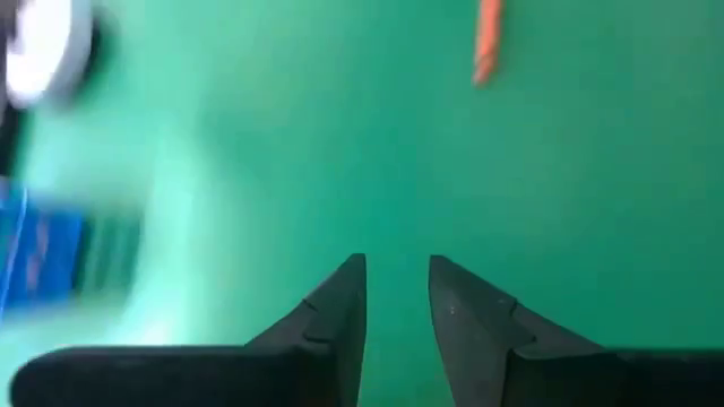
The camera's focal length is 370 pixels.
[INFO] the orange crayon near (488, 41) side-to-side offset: 7 centimetres to the right
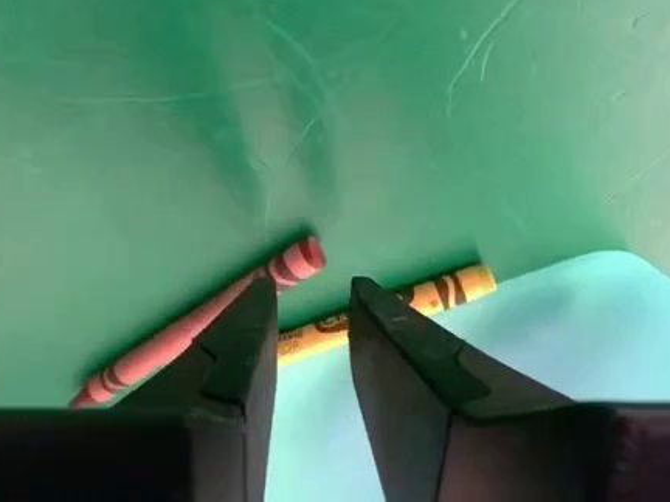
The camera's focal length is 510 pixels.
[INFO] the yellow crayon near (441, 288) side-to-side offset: 3 centimetres to the right
